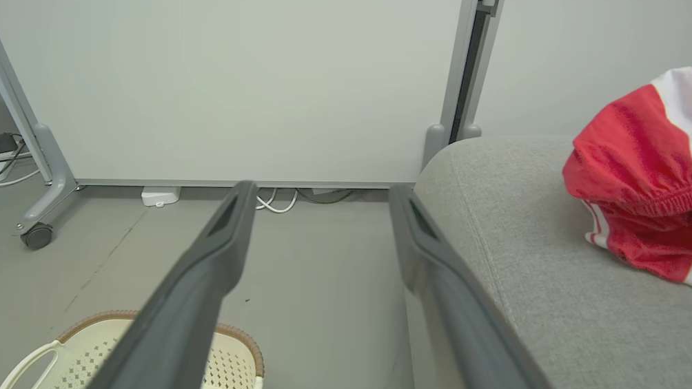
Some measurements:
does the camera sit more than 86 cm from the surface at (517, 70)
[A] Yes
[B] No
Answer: [B]
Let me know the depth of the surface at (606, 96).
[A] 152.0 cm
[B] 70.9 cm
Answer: [B]
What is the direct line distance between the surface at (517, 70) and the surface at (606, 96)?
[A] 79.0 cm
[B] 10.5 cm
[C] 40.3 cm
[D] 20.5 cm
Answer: [D]
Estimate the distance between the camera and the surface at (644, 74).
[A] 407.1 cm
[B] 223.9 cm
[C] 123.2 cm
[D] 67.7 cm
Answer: [D]
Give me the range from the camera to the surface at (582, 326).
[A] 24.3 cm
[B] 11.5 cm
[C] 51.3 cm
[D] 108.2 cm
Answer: [A]
